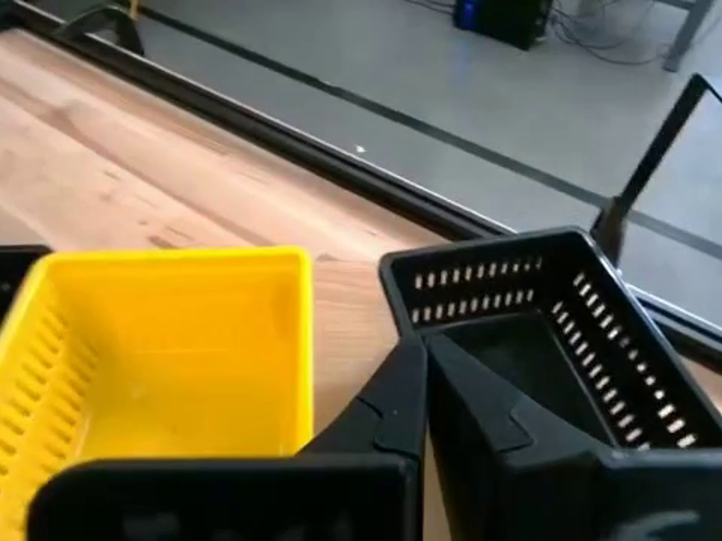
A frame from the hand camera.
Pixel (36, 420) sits 19.1 cm from the camera.
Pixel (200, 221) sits 40.2 cm from the camera.
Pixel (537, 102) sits 239.1 cm from the camera.
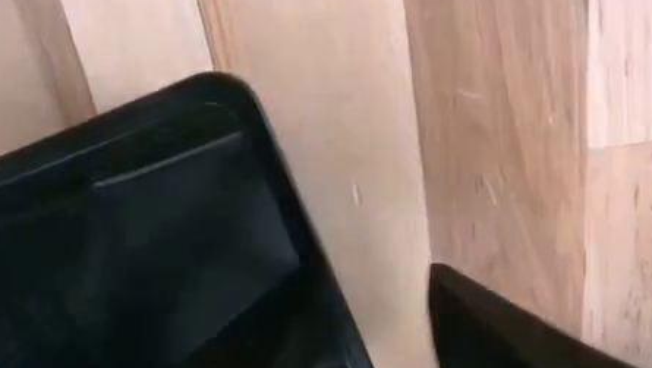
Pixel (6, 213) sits 14.2 cm from the camera.
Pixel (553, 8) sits 12.2 cm from the camera.
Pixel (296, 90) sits 13.5 cm from the camera.
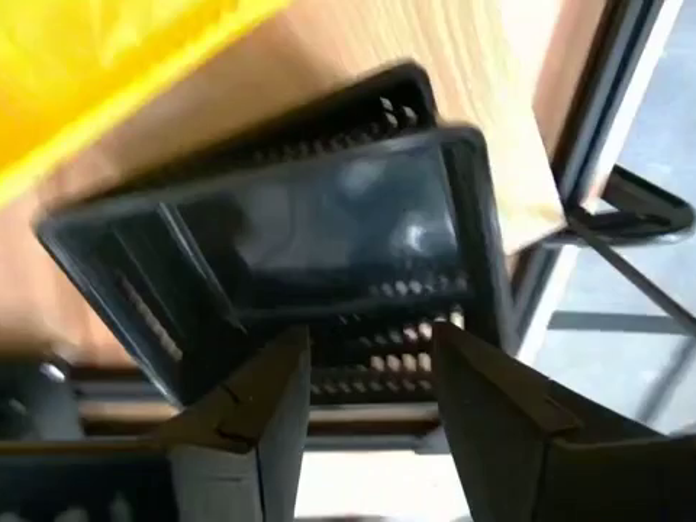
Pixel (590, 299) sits 154.7 cm from the camera.
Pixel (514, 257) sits 33.8 cm from the camera.
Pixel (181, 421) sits 6.2 cm from the camera.
